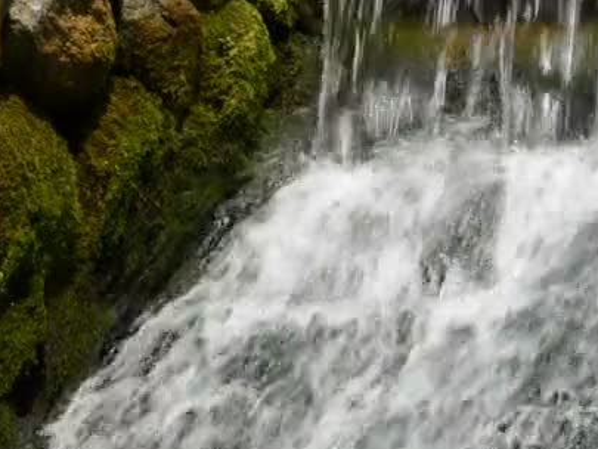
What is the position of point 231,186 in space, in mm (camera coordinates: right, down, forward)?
(-361, -200, 6007)

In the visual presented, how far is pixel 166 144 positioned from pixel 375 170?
1.23m

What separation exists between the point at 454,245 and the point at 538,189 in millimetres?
682

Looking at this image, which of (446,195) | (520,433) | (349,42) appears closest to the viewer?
(520,433)

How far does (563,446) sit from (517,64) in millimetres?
3380

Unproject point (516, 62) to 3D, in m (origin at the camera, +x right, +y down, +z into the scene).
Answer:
(1.29, -0.96, 6.78)

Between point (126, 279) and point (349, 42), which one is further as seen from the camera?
point (349, 42)

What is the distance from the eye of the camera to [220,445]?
4.40 meters

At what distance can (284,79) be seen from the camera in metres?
6.70

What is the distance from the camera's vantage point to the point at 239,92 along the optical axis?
6131 millimetres

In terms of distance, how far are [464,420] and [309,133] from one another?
2682mm

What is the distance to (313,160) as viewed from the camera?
20.7 feet

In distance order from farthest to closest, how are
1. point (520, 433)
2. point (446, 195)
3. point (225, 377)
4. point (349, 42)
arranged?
point (349, 42) → point (446, 195) → point (225, 377) → point (520, 433)

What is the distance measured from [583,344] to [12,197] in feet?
7.78

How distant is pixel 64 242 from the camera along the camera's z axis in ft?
16.2

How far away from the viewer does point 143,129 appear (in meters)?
5.38

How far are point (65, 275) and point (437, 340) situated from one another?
65.5 inches

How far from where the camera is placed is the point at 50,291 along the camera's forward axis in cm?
495

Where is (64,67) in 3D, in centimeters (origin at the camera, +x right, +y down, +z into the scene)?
(-102, -68, 487)

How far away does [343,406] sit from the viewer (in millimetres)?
4457

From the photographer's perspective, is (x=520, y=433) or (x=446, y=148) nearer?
(x=520, y=433)

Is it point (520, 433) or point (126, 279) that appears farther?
point (126, 279)

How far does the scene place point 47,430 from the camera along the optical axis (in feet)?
15.7
